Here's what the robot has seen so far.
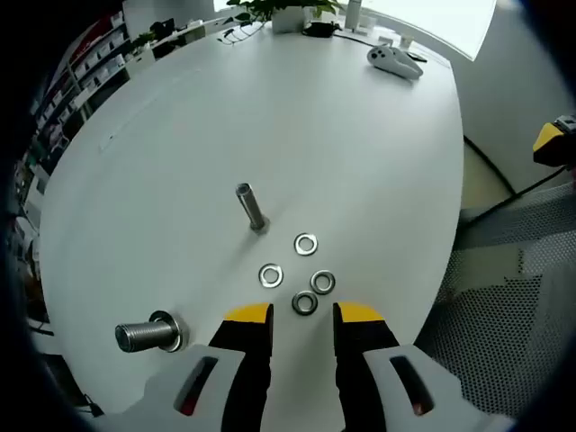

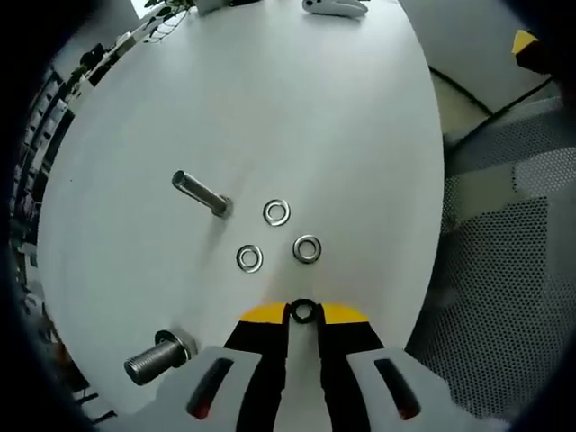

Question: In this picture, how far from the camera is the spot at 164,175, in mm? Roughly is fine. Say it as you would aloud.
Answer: One hundred forty-seven millimetres.

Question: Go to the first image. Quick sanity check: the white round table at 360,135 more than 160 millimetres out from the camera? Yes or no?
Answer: Yes.

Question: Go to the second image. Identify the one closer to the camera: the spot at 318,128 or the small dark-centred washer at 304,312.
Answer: The small dark-centred washer at 304,312.

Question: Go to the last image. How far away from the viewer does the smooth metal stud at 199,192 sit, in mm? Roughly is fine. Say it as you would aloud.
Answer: Ninety-seven millimetres.

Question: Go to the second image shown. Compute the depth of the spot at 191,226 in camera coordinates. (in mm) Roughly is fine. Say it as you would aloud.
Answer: One hundred thirty-seven millimetres.

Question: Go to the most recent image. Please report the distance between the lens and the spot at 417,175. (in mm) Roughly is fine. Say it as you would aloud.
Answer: One hundred forty-three millimetres.

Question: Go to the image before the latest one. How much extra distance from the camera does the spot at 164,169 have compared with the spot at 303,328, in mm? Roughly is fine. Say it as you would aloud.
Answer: Fifty-four millimetres.

